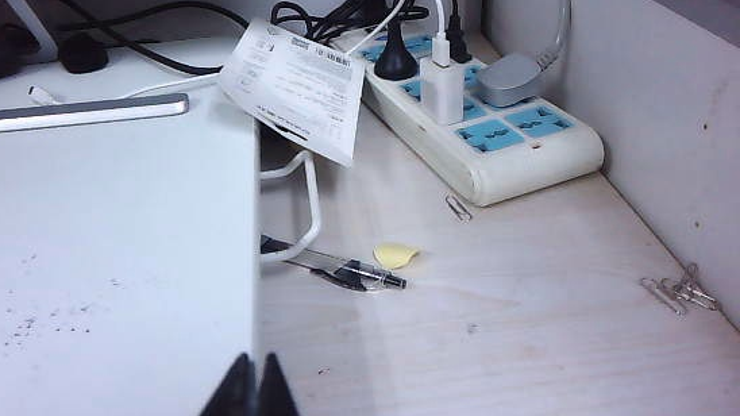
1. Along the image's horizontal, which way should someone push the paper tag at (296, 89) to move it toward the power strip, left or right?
right
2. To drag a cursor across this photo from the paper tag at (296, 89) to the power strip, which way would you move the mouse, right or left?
right
